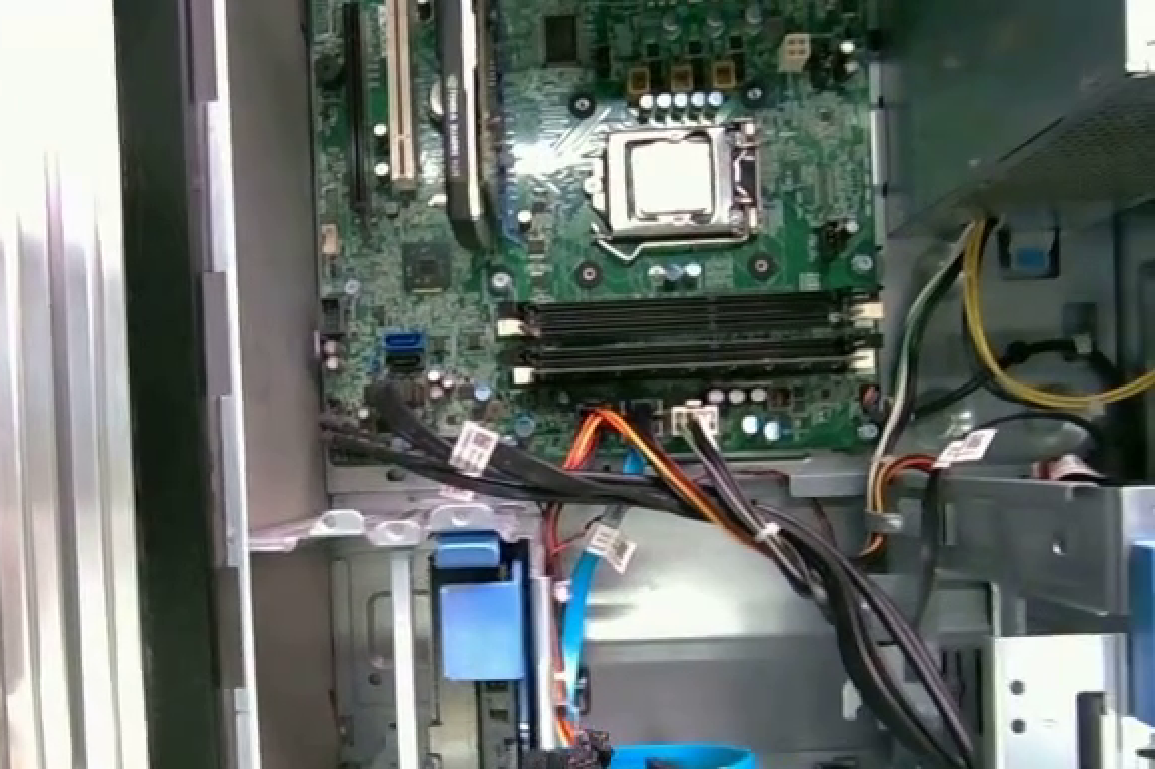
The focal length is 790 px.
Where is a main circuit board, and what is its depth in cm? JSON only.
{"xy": [597, 193], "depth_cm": 34.9}
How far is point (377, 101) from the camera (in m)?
0.351
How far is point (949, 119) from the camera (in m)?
0.293
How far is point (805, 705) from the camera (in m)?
0.368
